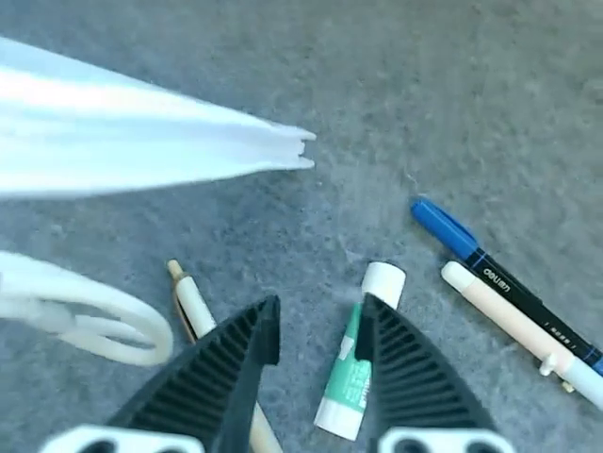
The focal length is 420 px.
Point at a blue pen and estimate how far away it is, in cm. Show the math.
Location: (440, 224)
Edge pixels: (501, 296), (516, 279)
Size in the image = sqrt((516 - 501)**2 + (296 - 279)**2) = 23 px
True size ~ 1.2 cm
Depth = focal length * true size / size in the image = 420 * 1.2 / 23 = 21.9 cm
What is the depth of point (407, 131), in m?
0.27
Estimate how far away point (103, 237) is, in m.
0.23
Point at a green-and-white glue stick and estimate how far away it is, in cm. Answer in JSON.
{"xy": [340, 414], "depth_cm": 18.2}
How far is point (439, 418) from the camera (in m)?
0.08
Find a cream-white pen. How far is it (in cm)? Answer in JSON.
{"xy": [198, 320], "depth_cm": 20.7}
